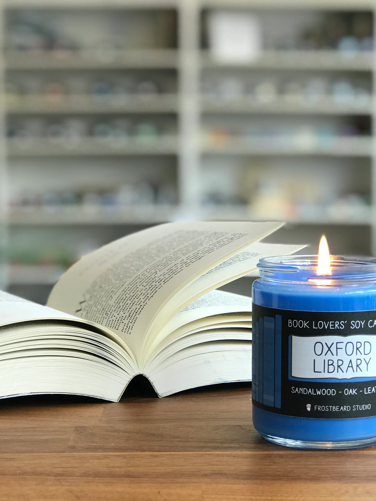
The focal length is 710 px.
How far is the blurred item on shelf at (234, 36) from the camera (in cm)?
391.2
